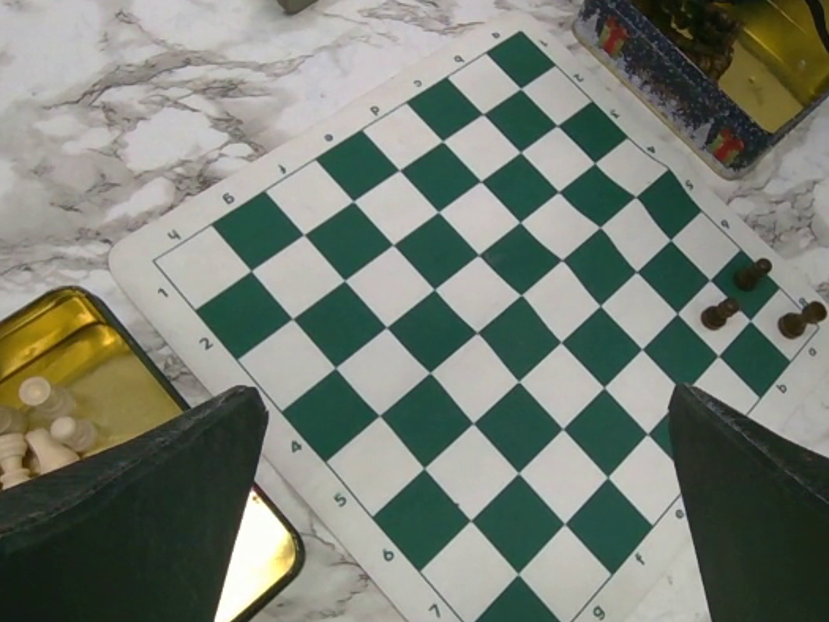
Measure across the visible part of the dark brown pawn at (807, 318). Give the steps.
Real span ~ 3.2 cm
Edges: (781, 331), (826, 309)
Span in pixels = sqrt((826 - 781)**2 + (331 - 309)**2) = 50 px
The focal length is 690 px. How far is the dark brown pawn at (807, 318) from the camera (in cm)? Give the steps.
Depth = focal length * real span / span in pixels = 690 * 3.2 / 50 = 44.2 cm
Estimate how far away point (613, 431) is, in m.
0.399
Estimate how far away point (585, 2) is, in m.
0.479
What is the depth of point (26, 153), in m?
0.382
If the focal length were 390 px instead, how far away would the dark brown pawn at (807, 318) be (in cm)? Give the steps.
Depth = focal length * real span / span in pixels = 390 * 3.2 / 50 = 25.0 cm
